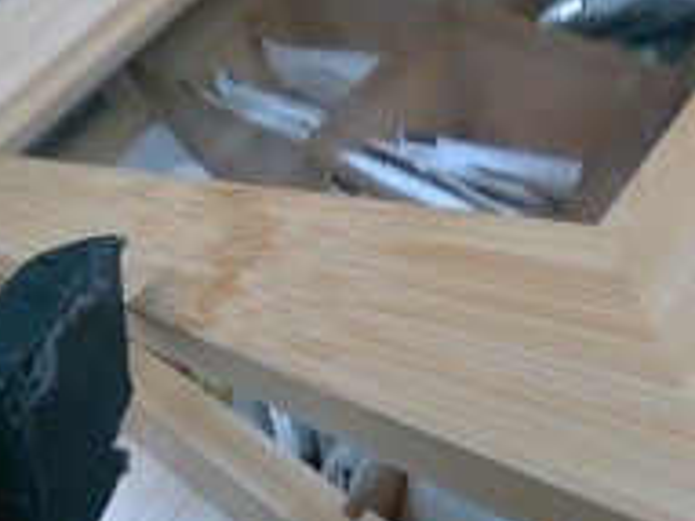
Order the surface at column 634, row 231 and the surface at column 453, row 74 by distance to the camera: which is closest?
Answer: The surface at column 634, row 231
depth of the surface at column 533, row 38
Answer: About 23.0 centimeters
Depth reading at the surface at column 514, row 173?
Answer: About 21.1 centimeters
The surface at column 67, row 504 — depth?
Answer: About 8.3 centimeters
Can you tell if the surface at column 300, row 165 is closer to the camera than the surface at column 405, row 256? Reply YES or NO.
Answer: NO
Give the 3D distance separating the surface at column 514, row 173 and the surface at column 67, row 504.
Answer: About 15.6 centimeters
